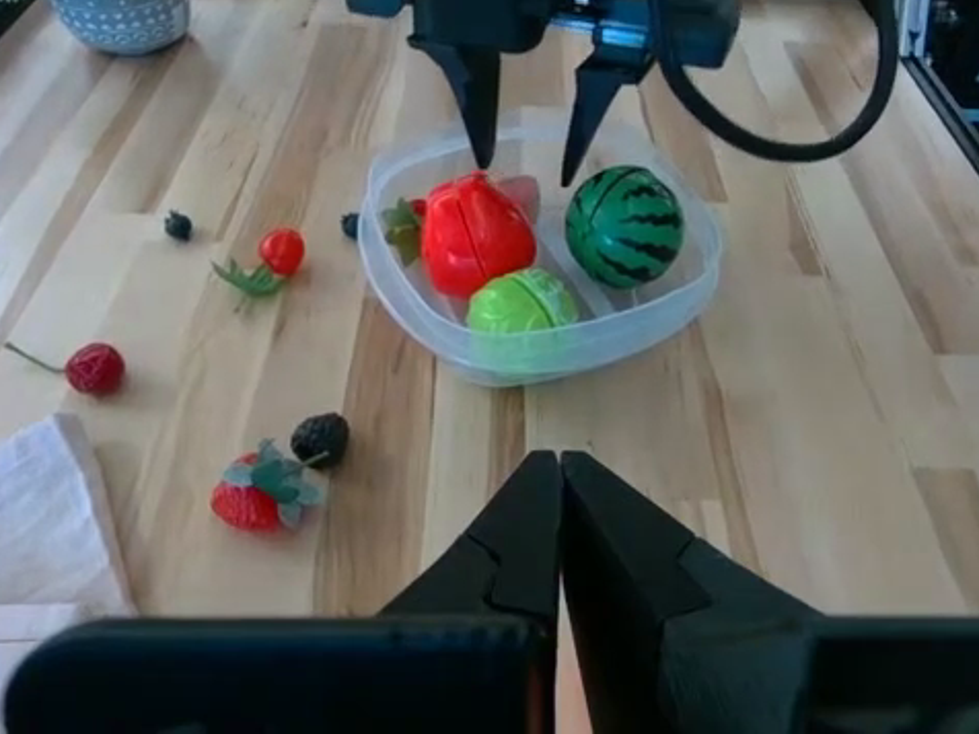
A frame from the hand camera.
> The striped melon at <624, 212> is on the left or the right of the end effector?
Right
> What forward distance along the gripper's axis separates the fingertips from the striped melon at <624, 212>?
23.1 cm
> Camera view: the blackberry at <319, 436> left or right of the gripper?
Left
